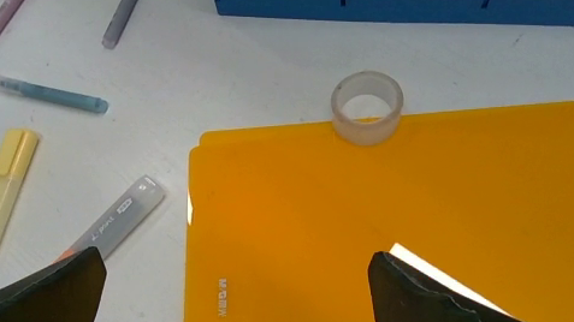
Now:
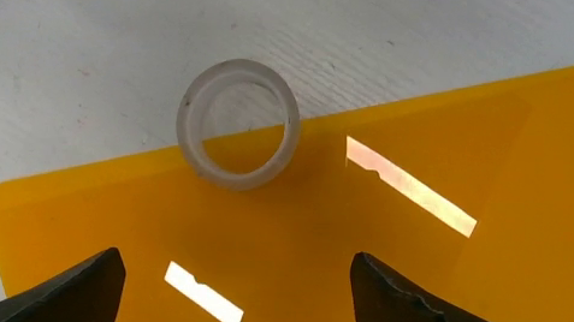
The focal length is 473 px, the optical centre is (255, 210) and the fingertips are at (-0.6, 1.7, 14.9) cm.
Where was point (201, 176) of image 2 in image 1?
[339, 132]
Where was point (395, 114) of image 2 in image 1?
[458, 116]
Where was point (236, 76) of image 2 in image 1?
[370, 79]
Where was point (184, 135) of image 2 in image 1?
[335, 104]
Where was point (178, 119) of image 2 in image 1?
[332, 96]
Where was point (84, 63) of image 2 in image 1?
[277, 79]
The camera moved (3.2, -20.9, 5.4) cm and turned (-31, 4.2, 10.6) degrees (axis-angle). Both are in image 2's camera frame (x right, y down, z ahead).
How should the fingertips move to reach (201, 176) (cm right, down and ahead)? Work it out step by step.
In image 1: (339, 132)
Lens distortion: small
With the camera's turn undone = (339, 132) rotated by (31, -4.2, -10.6) degrees = (274, -205)
Shift in y = -205 - 176 = -381 px
Pixels from centre = -205 - 210 = -415 px
Depth = (focal length * move down - pixels from centre * move ahead) / shift = (473 * (-20.9) - (-415) * 5.4) / (-381) = (-9885.7 - (-2241)) / (-381) = -7644.7 / (-381) = 20.1 cm
Right of the camera = (x - centre x) * depth / focal length = (201 - 255) * 20.1 / 473 = -2.3 cm
Down from the camera = (y - centre y) * depth / focal length = (176 - 210) * 20.1 / 473 = -1.4 cm
From the fingertips = (right, down, depth) - fingertips = (-2.3, -1.4, 20.1) - (-0.6, 1.7, 14.9) = (-1.7, -3.1, 5.2) cm
Between the fingers? no
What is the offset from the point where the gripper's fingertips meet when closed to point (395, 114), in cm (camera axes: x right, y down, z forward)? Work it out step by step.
In image 1: (458, 116)
Lens distortion: small
With the camera's turn undone = (458, 116) rotated by (31, -4.2, -10.6) degrees = (424, -260)
Shift in y = -260 - 114 = -374 px
Pixels from centre = -260 - 210 = -470 px
Depth = (focal length * move down - pixels from centre * move ahead) / shift = (473 * (-20.9) - (-470) * 5.4) / (-374) = (-9885.7 - (-2538)) / (-374) = -7347.7 / (-374) = 19.6 cm
Right of the camera = (x - centre x) * depth / focal length = (395 - 255) * 19.6 / 473 = 5.8 cm
Down from the camera = (y - centre y) * depth / focal length = (114 - 210) * 19.6 / 473 = -4.0 cm
From the fingertips = (right, down, depth) - fingertips = (5.8, -4.0, 19.6) - (-0.6, 1.7, 14.9) = (6.4, -5.7, 4.7) cm
Between the fingers? no
